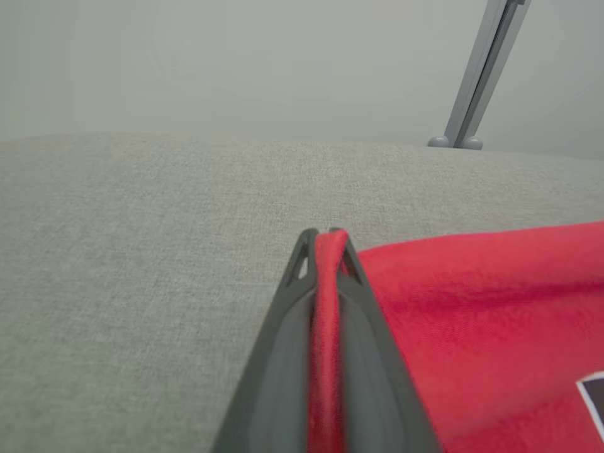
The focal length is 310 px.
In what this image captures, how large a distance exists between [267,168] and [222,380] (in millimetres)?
172

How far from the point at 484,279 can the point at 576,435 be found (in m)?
0.074

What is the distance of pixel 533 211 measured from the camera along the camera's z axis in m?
0.212

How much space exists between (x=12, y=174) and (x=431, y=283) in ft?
1.102

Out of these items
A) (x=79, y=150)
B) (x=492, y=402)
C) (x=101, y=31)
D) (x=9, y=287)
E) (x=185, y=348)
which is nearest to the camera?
(x=492, y=402)

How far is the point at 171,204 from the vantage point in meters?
0.227

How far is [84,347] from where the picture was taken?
0.149 metres

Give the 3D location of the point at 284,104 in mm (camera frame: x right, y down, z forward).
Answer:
(-33, -225, 569)

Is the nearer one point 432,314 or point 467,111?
point 432,314

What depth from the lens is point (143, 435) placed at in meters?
0.122

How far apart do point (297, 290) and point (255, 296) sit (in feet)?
0.297

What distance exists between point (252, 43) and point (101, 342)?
0.503m

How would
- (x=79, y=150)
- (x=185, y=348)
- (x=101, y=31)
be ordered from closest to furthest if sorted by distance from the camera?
(x=185, y=348) → (x=79, y=150) → (x=101, y=31)

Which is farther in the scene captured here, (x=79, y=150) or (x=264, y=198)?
(x=79, y=150)

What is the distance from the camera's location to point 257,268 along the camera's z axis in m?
0.179

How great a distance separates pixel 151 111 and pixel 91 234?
0.492m

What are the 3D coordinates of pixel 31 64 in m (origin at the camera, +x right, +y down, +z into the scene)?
(-0.499, -0.299, 0.578)

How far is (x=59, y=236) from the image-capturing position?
0.205 meters

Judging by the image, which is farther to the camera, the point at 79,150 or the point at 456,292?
the point at 79,150

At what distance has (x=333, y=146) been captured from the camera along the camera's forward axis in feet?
0.974

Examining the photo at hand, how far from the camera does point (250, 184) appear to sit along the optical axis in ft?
0.805

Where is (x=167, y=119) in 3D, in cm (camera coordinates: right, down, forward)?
(-26.1, -20.9, 61.9)

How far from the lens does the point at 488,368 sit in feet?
0.405
